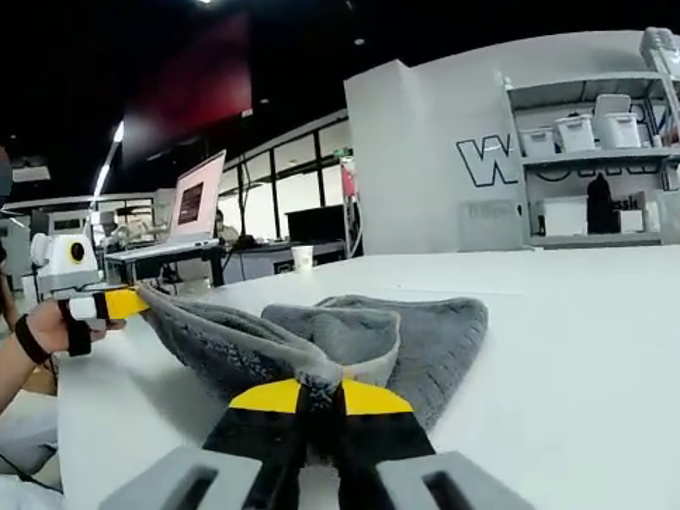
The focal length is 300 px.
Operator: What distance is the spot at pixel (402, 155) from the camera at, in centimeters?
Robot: 265.6 cm.
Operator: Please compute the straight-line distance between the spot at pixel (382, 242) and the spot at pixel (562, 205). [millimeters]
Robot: 1723 mm.
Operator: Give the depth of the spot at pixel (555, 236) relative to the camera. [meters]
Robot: 1.673 m.
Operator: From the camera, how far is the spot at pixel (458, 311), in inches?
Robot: 12.5 in.
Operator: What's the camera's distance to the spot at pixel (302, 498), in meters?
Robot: 0.113 m.
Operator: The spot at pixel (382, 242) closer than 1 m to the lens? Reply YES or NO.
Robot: NO.
